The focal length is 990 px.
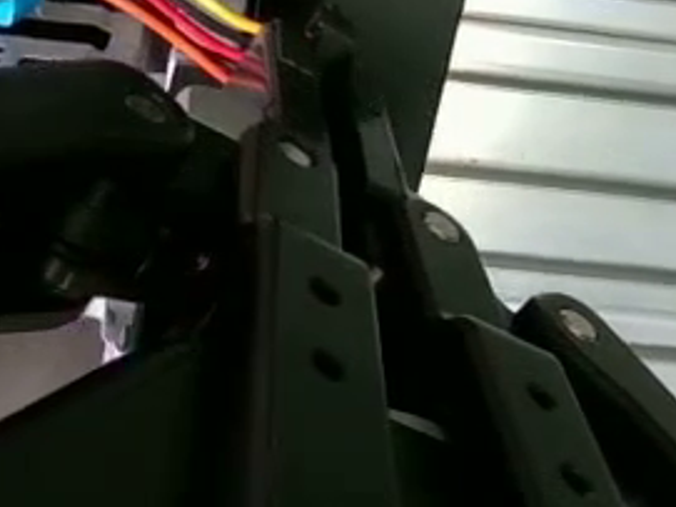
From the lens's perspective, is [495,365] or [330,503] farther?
[495,365]

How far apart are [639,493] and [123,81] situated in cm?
7.4

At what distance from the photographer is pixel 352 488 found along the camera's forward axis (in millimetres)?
75

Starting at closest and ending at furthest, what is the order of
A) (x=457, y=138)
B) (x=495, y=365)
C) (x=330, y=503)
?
(x=330, y=503)
(x=495, y=365)
(x=457, y=138)

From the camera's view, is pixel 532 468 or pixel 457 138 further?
pixel 457 138

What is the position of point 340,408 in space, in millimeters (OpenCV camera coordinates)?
(0, 12, 82)

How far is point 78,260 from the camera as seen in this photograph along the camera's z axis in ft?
0.35

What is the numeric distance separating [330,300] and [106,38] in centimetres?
17.7

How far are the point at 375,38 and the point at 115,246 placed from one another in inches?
3.11

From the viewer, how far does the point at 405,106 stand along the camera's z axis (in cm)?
18.0

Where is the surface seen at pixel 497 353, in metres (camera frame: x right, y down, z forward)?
(0.016, 0.010, 0.103)

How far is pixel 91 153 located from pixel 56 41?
15.3 centimetres

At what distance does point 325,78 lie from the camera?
6.10 inches

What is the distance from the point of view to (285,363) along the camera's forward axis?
0.08 meters

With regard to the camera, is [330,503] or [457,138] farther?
[457,138]

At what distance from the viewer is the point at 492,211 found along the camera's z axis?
15.89 inches

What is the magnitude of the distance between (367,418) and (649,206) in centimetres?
34.9

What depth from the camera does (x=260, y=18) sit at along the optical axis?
0.549 feet

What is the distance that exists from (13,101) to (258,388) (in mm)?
42

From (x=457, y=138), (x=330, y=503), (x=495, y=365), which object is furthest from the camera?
(x=457, y=138)

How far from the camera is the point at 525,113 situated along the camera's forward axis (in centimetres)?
38.0

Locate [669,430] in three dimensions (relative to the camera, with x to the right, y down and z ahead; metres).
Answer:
(0.036, 0.019, 0.117)

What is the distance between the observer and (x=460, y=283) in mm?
120
